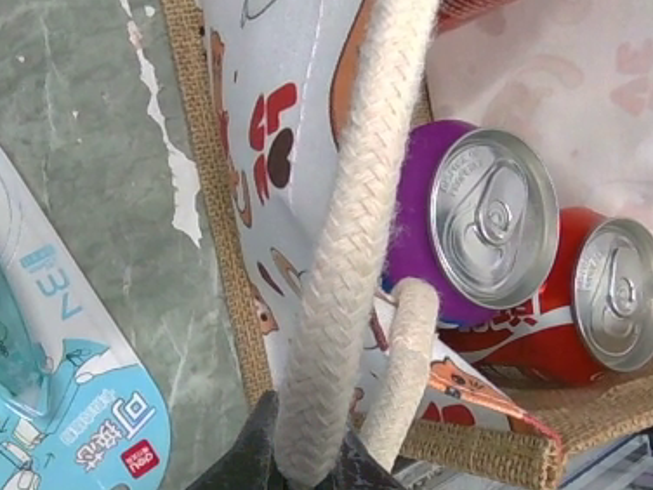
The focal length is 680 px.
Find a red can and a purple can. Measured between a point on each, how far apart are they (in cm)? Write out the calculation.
Red can: pixel (596, 320), depth ≈ 22.8 cm
Purple can: pixel (476, 225), depth ≈ 19.9 cm
Difference in the image plane ≈ 5.5 cm
Depth difference = 22.8 − 19.9 = 2.9 cm
Total distance = √(difference in the image plane² + depth difference²) = √(5.5² + 2.9²) = 6.2 cm
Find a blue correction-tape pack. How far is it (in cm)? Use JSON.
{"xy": [32, 414], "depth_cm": 23.3}
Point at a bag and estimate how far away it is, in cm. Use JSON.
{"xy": [643, 75], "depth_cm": 25.9}
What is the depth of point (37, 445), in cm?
24.2
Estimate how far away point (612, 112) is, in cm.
26.8
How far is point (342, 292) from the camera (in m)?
0.091
